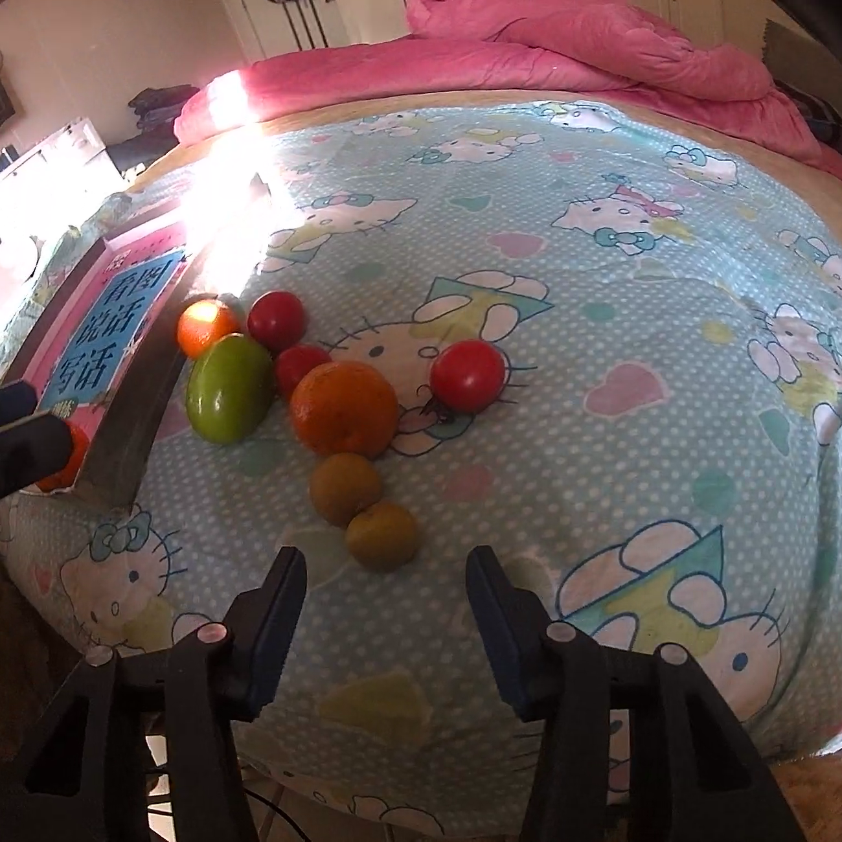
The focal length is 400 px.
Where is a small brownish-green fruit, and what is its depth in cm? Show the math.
Location: (381, 535)
Endpoints: (355, 559), (413, 516)
Size in pixels = √((413 − 355)² + (559 − 516)²) = 72 px
True size ≈ 2.3 cm
Depth = focal length × true size / size in pixels = 400 × 2.3 / 72 = 12.8 cm
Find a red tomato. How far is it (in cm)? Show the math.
Location: (467, 375)
Endpoints: (434, 359), (501, 393)
Size in pixels = √((501 − 434)² + (393 − 359)²) = 75 px
True size ≈ 3.0 cm
Depth = focal length × true size / size in pixels = 400 × 3.0 / 75 = 16.0 cm
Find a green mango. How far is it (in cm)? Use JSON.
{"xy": [229, 388], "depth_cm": 16.2}
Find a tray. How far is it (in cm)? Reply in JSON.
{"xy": [120, 453], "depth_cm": 16.9}
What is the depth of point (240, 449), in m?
0.176
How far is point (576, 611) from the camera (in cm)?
10.7
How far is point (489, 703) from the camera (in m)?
0.103
